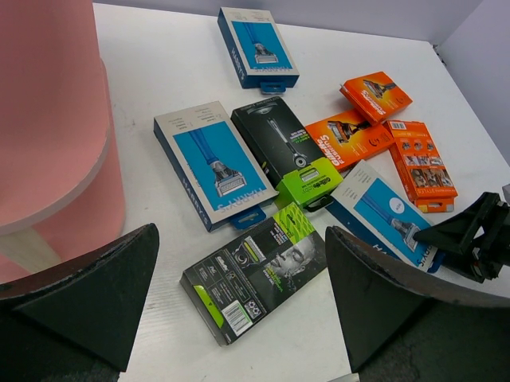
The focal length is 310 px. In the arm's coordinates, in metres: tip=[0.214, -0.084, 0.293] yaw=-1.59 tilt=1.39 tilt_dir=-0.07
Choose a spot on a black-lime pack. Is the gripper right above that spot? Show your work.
Black-lime pack: at (245, 280)
Going straight down, the gripper lands at: (185, 312)
Gap right in the picture ≈ 0.060 m
Gap up in the picture ≈ 0.032 m
Picture right, in the arm's axes = (cos(yaw), sin(yaw)) = (cos(-1.59), sin(-1.59)) = (-0.019, -1.000)
Picture up, in the arm's axes = (-sin(yaw), cos(yaw)) = (1.000, -0.019)
Move = gap right × picture right + gap up × picture up = 0.060 × (-0.019, -1.000) + 0.032 × (1.000, -0.019) = (0.031, -0.061) m
New position = tip + move = (0.214, -0.084) + (0.031, -0.061) = (0.245, -0.145) m
Length of the move = √(0.031² + (-0.061)²) = 0.068 m
Lined up (within 0.02 m)? 0.068 ≥ 0.02, so no
